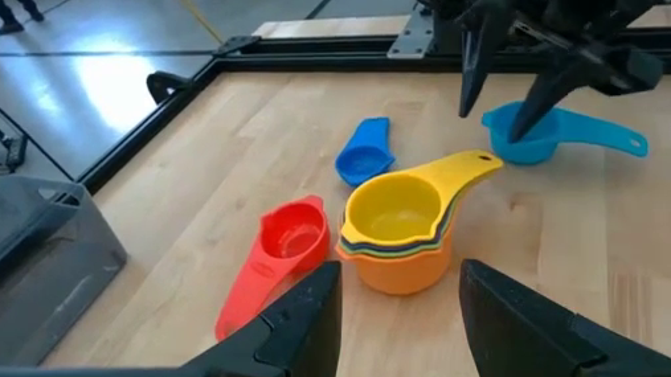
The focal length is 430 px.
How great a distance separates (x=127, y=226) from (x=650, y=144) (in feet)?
1.74

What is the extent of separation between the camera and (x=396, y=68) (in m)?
0.58

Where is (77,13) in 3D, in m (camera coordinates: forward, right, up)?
(4.815, -2.757, 1.865)

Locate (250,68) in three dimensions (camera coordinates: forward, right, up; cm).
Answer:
(68.3, -13.0, 18.6)

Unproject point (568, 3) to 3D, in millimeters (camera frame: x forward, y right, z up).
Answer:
(284, 157, 125)

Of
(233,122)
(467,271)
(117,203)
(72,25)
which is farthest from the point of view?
(72,25)

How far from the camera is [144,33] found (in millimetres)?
3847

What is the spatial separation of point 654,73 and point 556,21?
84mm

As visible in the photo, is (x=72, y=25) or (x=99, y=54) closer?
(x=99, y=54)

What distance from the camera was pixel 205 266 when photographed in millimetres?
400

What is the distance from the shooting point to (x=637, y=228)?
12.67 inches

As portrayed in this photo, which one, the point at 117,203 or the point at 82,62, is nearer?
the point at 117,203

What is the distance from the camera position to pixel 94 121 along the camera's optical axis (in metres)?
2.81

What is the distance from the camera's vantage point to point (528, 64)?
1.680ft

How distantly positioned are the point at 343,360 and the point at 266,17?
11.549 ft

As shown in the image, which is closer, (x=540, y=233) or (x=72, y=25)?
(x=540, y=233)

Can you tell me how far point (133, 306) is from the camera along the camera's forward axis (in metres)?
0.38

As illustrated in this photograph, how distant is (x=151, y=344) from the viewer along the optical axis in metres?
0.35

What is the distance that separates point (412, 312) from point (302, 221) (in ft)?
0.41

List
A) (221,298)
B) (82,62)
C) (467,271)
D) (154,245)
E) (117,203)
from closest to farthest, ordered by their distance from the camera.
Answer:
(467,271)
(221,298)
(154,245)
(117,203)
(82,62)

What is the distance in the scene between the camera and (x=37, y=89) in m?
3.42

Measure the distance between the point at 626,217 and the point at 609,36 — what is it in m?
0.14

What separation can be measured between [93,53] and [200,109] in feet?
12.33
